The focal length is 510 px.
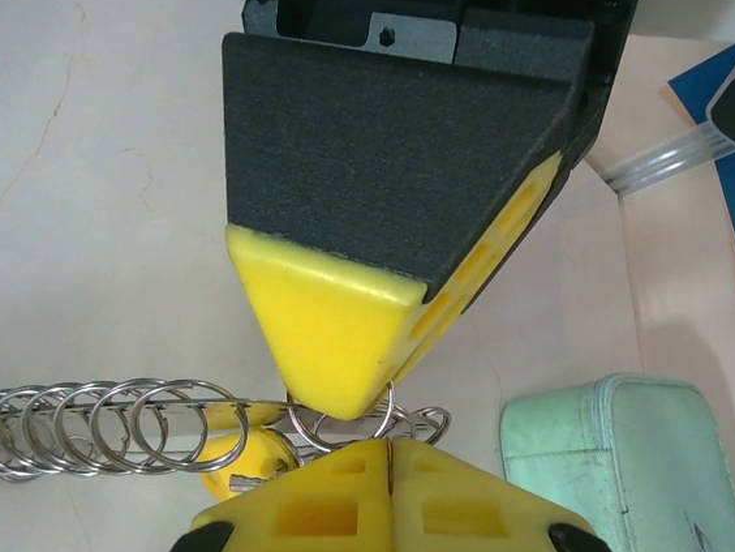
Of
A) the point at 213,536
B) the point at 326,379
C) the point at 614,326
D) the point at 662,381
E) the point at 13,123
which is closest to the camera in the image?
the point at 213,536

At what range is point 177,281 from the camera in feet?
0.873

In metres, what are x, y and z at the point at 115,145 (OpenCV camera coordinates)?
(-0.130, -0.067, 0.268)

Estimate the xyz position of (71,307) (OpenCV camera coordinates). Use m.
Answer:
(-0.131, 0.014, 0.229)

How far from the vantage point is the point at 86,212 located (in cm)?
24.8

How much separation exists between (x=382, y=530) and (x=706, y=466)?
0.484 m

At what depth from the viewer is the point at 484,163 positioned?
71 mm

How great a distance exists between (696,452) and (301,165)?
0.477m

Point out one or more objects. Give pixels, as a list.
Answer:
- keyring [425, 423]

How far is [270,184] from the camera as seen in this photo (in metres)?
0.081

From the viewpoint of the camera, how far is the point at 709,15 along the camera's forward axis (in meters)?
0.092

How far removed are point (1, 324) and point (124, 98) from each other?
136mm

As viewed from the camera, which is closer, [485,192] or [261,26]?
[485,192]

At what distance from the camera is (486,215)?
0.234 feet

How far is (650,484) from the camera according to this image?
0.347 meters

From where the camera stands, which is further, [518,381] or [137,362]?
[518,381]

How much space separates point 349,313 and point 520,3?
56 mm

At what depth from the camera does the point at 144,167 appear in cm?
27.4
